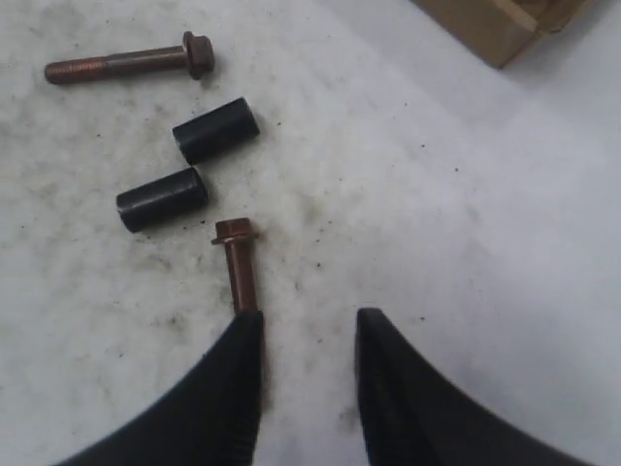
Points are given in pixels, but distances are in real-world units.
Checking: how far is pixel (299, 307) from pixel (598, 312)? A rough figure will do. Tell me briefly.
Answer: The distance is about 130 mm.
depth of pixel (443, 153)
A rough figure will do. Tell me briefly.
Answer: Close to 217 mm.
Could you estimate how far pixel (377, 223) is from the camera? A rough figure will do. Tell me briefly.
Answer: I'd estimate 212 mm.
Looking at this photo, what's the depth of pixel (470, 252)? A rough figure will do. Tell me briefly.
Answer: Looks like 211 mm.
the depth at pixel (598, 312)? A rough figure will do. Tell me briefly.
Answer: 209 mm or so.
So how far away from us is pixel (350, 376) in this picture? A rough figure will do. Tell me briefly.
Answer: 204 mm or so.
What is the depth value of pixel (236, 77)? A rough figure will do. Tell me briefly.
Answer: 219 mm or so.
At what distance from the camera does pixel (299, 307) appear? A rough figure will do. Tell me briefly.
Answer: That's 207 mm.
